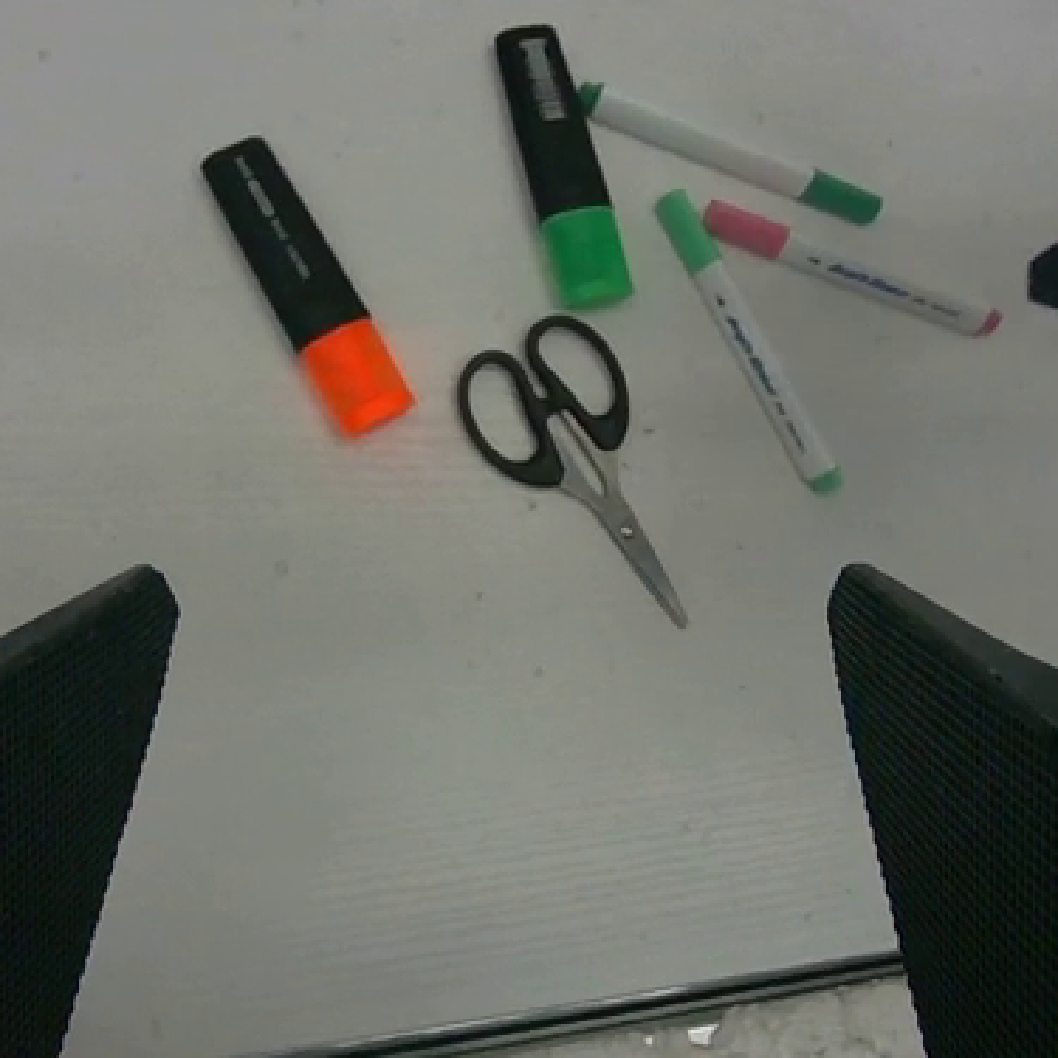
**If this photo were flipped vertically, which side would the orange highlighter @ (320,311) be on, right or left?
A) right B) left**
B

**To widen the gap between the black-handled scissors and the orange highlighter @ (320,311) by moving only the orange highlighter @ (320,311), should it be shoved right or left in the image?
A) right B) left**
B

